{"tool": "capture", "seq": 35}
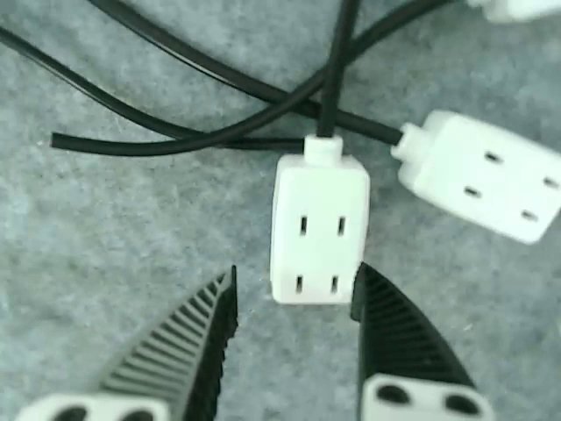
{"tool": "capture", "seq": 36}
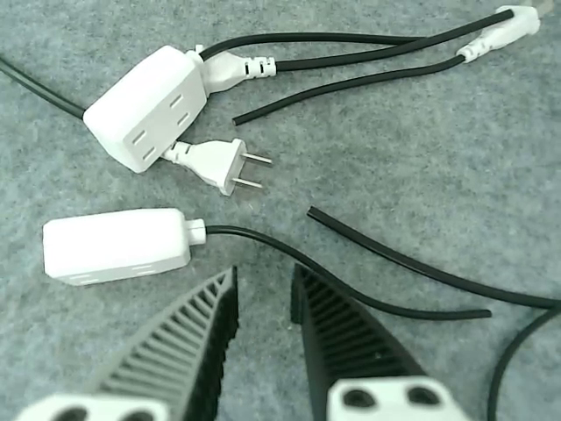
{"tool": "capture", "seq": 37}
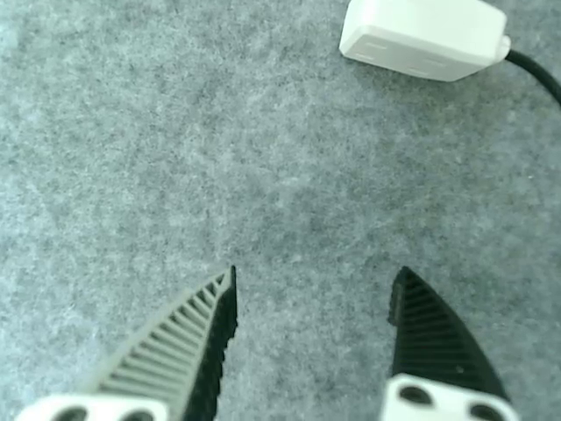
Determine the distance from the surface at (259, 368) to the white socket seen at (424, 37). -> 14 cm
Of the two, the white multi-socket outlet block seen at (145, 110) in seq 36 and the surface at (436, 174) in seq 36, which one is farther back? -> The surface at (436, 174) in seq 36.
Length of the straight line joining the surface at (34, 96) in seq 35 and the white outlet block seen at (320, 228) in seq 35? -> Around 10 cm, point to point.
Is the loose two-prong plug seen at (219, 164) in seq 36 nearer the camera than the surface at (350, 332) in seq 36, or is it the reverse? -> The surface at (350, 332) in seq 36, I think.
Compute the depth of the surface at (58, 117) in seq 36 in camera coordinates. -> I'd say 19 cm.
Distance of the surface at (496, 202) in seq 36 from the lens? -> About 19 cm.
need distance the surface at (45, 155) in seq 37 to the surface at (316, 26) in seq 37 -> It comes to 12 cm.
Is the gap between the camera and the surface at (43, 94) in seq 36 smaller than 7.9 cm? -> Nope.
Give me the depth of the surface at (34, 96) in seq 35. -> Somewhere near 13 cm.
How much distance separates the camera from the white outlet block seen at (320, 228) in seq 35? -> About 13 cm from the camera.
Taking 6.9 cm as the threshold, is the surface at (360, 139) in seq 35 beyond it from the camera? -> Yep.
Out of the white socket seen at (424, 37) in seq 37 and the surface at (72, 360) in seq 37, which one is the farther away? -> I'd go with the surface at (72, 360) in seq 37.
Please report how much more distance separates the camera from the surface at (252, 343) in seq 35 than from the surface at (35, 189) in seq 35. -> The surface at (252, 343) in seq 35 is 3 cm farther back.
